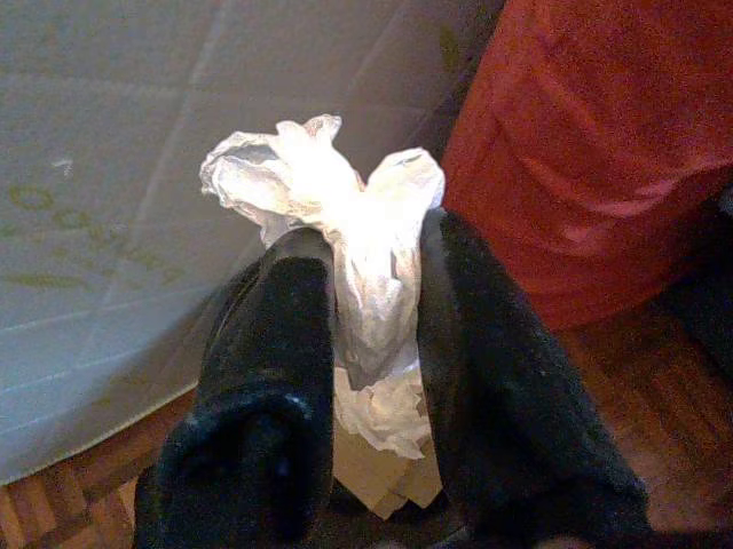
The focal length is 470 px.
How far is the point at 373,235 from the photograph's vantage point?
0.274ft

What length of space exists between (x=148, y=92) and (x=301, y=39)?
72mm

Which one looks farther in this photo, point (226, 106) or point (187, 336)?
point (187, 336)

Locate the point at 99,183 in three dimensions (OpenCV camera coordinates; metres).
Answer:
(-0.127, -0.043, 0.220)

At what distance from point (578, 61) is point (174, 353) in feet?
1.477

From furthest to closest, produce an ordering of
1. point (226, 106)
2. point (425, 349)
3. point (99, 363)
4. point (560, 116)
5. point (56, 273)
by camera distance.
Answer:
point (99, 363)
point (56, 273)
point (226, 106)
point (560, 116)
point (425, 349)

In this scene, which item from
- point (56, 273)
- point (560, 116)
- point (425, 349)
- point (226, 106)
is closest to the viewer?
point (425, 349)

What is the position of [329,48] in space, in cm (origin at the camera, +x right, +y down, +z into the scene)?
(-1.7, -11.0, 22.5)

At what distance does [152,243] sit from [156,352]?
0.665 ft

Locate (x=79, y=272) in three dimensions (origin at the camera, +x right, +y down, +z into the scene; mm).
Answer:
(-168, 0, 272)

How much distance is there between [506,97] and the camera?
202mm

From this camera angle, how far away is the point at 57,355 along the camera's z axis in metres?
0.345

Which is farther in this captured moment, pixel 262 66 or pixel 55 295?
pixel 55 295

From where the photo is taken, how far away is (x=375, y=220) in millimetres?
85

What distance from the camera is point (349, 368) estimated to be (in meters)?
0.088

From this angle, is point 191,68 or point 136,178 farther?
point 136,178

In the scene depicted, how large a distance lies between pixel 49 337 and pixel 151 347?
118 mm

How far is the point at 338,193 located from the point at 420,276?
2.3cm

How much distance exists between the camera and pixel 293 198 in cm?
8.9

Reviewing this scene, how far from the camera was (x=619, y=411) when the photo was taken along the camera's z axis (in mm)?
644

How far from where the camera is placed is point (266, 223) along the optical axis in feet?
0.308

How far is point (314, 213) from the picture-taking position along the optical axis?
0.285ft

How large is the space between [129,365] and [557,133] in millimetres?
421
